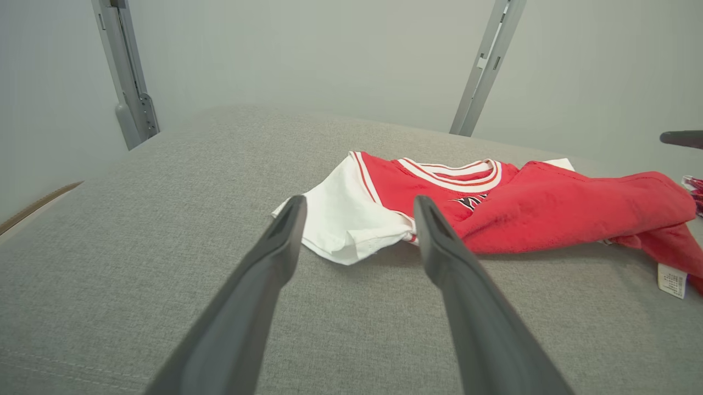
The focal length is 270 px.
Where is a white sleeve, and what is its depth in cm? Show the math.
Position in the image: (352, 218)
Endpoints: (315, 252), (373, 201)
Apparent size = sqrt((373 - 315)^2 + (252 - 201)^2) = 77 px
Physical size: about 7.2 cm
Distance from the camera = focal length * physical size / apparent size = 270 * 7.2 / 77 = 25.2 cm
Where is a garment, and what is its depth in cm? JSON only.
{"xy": [538, 207], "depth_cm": 27.3}
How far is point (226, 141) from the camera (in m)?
0.378
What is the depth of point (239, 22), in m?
0.718
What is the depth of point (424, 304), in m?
0.219
